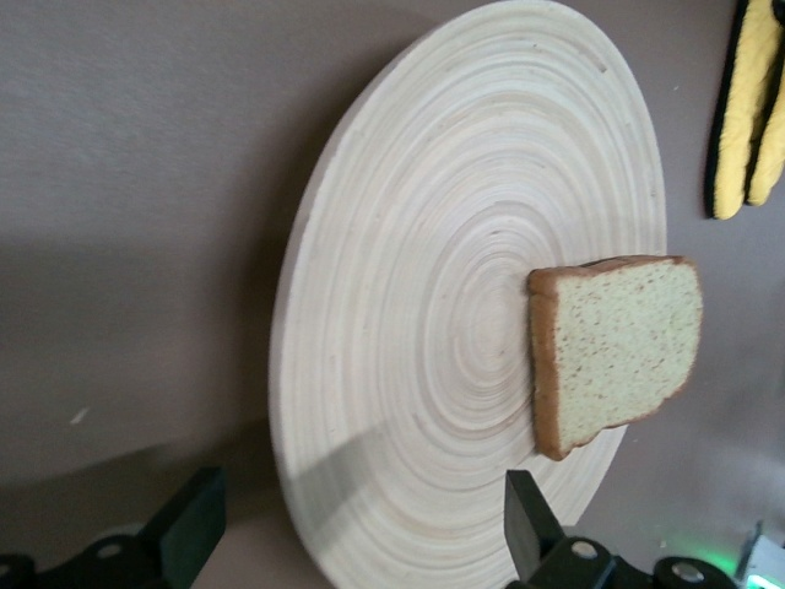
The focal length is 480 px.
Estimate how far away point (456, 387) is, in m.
0.245
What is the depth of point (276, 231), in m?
0.178
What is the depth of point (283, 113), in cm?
17.2
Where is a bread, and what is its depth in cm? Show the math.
Location: (615, 324)
Endpoints: (613, 259), (621, 423)
Size in pixels = sqrt((621 - 613)**2 + (423 - 259)**2) = 164 px
Real size ~ 10.7 cm
Depth = focal length * real size / size in pixels = 480 * 10.7 / 164 = 31.3 cm
